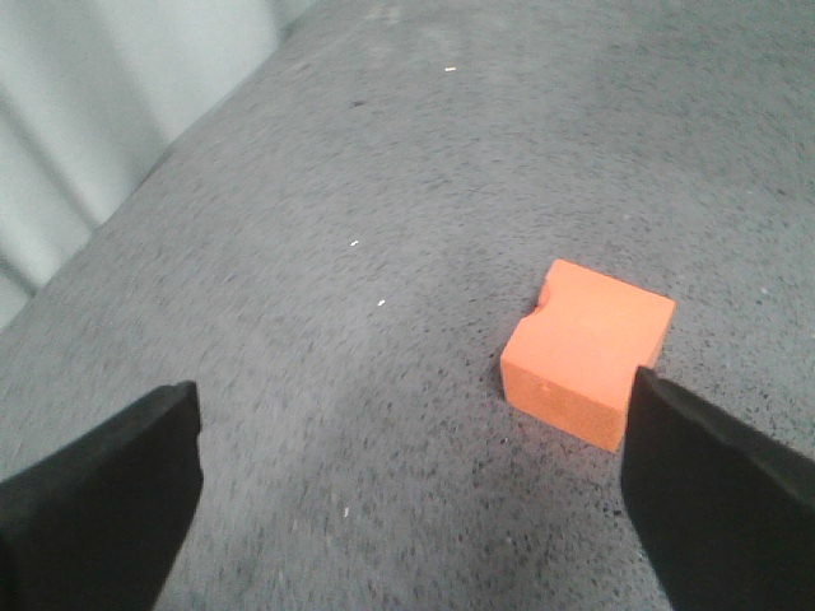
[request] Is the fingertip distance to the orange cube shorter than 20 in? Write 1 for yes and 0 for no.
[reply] 1
